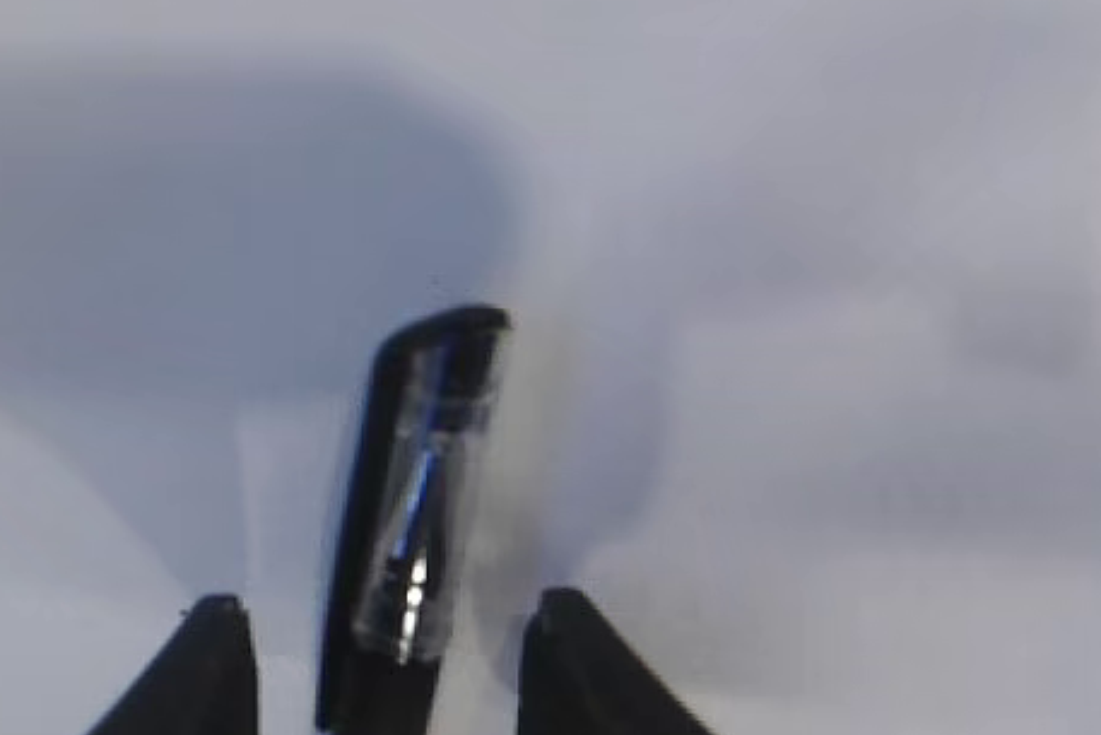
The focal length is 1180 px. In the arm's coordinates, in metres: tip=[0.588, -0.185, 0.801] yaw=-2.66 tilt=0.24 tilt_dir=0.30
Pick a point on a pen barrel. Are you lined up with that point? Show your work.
Pen barrel: at (384, 702)
Going straight down, the gripper lands at: (379, 626)
Gap right in the picture: about 0.001 m
Gap up in the picture: about -0.009 m
Picture right, in the arm's axes = (cos(yaw), sin(yaw)) = (cos(-2.66), sin(-2.66)) = (-0.886, -0.463)
Picture up, in the arm's axes = (-sin(yaw), cos(yaw)) = (0.463, -0.886)
Move = gap right * picture right + gap up * picture up = 0.001 * (-0.886, -0.463) + (-0.009) * (0.463, -0.886) = (-0.005, 0.008) m
New position = tip + move = (0.588, -0.185) + (-0.005, 0.008) = (0.583, -0.177) m
Length of the move = sqrt((-0.005)^2 + 0.008^2) = 0.009 m
Lined up (within 0.02 m)? 0.009 < 0.02, so yes
